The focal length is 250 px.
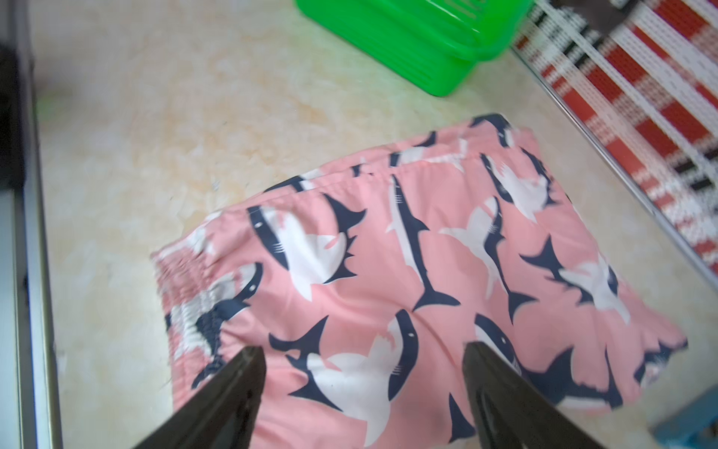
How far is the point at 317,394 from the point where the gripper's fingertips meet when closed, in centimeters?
17.0

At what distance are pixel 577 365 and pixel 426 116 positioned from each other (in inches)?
13.86

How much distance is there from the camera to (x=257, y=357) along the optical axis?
0.093 meters

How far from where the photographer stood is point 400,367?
0.825 ft

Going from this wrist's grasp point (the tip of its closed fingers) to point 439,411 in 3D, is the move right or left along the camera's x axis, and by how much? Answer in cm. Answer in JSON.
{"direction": "right", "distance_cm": 7.7}

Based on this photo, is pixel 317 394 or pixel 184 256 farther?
pixel 184 256

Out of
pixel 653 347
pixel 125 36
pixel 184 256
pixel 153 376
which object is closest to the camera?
pixel 153 376

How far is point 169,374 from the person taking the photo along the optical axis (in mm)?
223

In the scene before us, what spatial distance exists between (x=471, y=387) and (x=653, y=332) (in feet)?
1.307

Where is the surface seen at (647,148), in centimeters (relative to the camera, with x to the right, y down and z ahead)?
(46.0, -11.0, 40.1)

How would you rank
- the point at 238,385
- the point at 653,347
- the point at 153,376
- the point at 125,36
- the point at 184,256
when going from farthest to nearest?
the point at 125,36 > the point at 653,347 > the point at 184,256 > the point at 153,376 > the point at 238,385

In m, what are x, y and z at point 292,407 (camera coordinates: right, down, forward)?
(-0.061, 0.155, 0.224)

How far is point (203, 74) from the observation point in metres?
0.354

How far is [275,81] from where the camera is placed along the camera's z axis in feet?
1.215

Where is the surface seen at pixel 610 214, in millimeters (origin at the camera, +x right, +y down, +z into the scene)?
(381, -10, 381)

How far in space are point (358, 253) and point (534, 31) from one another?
0.534 metres

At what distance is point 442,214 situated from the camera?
1.066 feet

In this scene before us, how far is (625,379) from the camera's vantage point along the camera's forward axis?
282mm

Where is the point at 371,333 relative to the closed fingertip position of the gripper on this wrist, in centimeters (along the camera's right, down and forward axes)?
(1.2, 5.6, 16.3)

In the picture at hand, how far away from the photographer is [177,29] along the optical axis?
0.379m

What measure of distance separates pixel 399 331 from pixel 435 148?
9.40 inches

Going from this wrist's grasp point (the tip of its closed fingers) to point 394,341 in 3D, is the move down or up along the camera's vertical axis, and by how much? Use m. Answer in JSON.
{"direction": "down", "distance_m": 0.064}

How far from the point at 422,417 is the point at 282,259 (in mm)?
199

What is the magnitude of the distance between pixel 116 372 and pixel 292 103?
13.21 inches

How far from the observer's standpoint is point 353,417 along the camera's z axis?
0.746 ft

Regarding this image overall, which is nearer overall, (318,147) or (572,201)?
(318,147)

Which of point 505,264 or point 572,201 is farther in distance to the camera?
point 572,201
